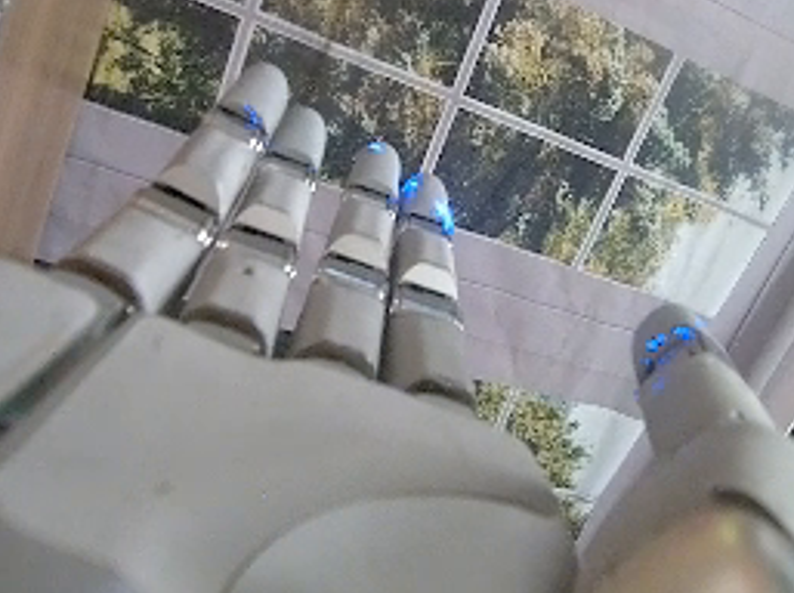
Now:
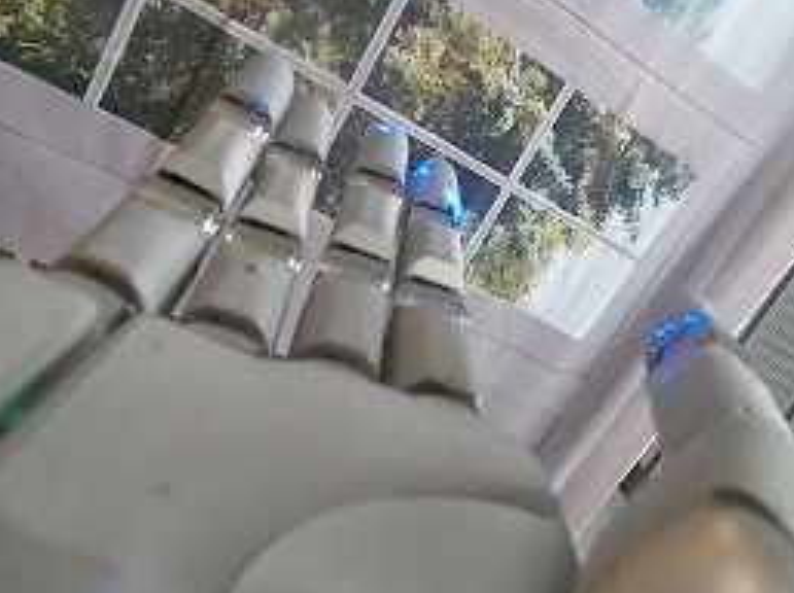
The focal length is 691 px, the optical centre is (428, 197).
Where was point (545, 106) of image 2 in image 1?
[655, 80]
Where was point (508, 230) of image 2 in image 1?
[627, 212]
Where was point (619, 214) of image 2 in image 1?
[744, 182]
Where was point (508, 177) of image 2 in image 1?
[622, 159]
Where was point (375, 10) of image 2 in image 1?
[471, 10]
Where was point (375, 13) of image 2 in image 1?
[471, 14]
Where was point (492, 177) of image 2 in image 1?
[606, 161]
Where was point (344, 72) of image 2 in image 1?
[446, 77]
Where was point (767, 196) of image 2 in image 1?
out of view
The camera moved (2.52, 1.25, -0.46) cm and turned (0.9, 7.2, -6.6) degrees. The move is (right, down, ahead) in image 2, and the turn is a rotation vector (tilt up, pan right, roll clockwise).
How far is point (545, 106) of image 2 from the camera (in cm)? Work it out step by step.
In image 1: (655, 80)
Lens distortion: small, but non-square pixels can throw off triangulation
Depth ≈ 70.1 cm
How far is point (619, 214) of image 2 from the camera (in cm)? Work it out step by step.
In image 1: (744, 182)
Lens distortion: small
Corrected for the turn = (744, 182) rotated by (-0.9, -7.2, 6.6) degrees = (643, 223)
Parallax in x = 643 - 619 = 24 px
Pixels from centre = 643 - 428 = 215 px
Depth = (focal length · move right - pixels from centre · move ahead) / parallax = (691 · 2.52 - 215 · (-0.46)) / 24 = (1741.32 - (-98.9)) / 24 = 1840.22 / 24 = 76.7 cm
